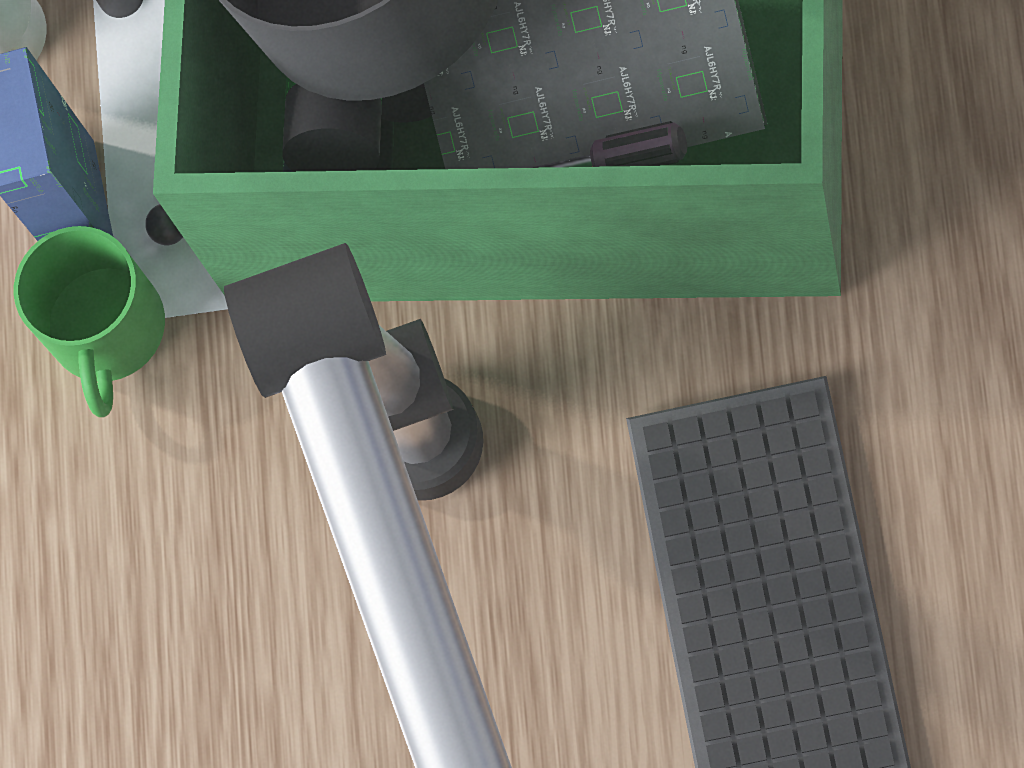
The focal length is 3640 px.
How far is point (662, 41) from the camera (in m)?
2.268
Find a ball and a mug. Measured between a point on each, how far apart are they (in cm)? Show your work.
Ball: at (161, 227), depth ~ 238.1 cm
Mug: at (90, 308), depth ~ 239.6 cm
Offset in the image plane ~ 7.1 cm
Depth offset = 239.6 - 238.1 = 1.5 cm
Distance = sqrt(offset in the image plane**2 + depth offset**2) = sqrt(7.1**2 + 1.5**2) = 7.3 cm
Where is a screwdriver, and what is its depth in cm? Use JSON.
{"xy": [634, 148], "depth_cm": 224.9}
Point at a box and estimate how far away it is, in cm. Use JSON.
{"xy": [45, 153], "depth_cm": 224.7}
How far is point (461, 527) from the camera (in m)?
2.325
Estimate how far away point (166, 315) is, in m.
2.392
